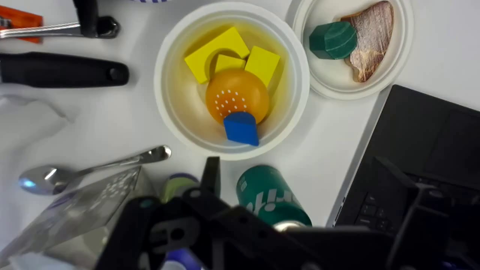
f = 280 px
To set a sponge in the same half of the image as the dark green block seen at (332, 40), should the robot put it in the left or right half? -> right
If a zoomed-in crop is centered on the blue block seen at (242, 129) and I want it on the dark green block seen at (332, 40) instead, which way do I slide the crop, left or right? -> right
